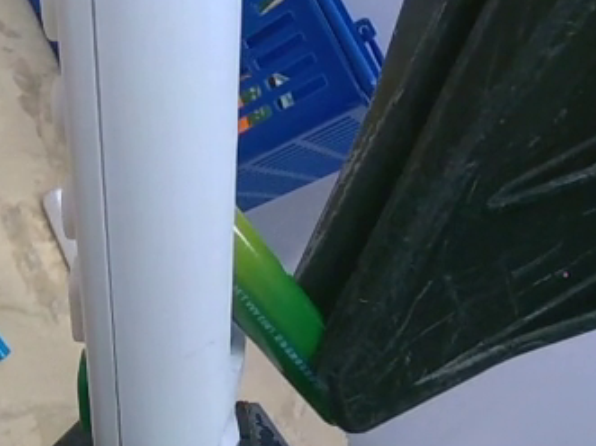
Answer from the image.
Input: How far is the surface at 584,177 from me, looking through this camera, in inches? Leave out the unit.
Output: 3.9
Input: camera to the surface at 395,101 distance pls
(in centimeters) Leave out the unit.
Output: 10.6
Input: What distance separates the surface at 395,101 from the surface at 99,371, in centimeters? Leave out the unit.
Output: 5.7
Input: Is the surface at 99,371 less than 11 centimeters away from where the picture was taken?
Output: yes
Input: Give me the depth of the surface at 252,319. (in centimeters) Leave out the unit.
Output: 9.4
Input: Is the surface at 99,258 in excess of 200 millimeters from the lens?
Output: no
